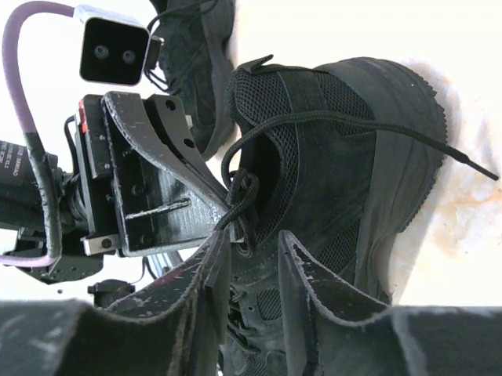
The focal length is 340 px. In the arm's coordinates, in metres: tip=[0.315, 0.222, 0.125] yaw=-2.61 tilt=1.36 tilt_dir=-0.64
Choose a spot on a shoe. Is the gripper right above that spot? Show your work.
Shoe: pixel (195, 29)
Going straight down, the gripper lands at: (416, 248)
Error right in the picture: about -0.241 m
Error up in the picture: about 0.302 m
Picture right, in the arm's axes = (cos(yaw), sin(yaw)) = (cos(-2.61), sin(-2.61)) = (-0.862, -0.507)
Picture up, in the arm's axes = (-sin(yaw), cos(yaw)) = (0.507, -0.862)
Move = error right * picture right + error up * picture up = -0.241 * (-0.862, -0.507) + 0.302 * (0.507, -0.862) = (0.361, -0.138) m
Target = tip + move = (0.315, 0.222) + (0.361, -0.138) = (0.676, 0.084) m
Distance to move = sqrt(0.361^2 + (-0.138)^2) = 0.386 m
Lined up (within 0.02 m)? 0.386 >= 0.02, so no
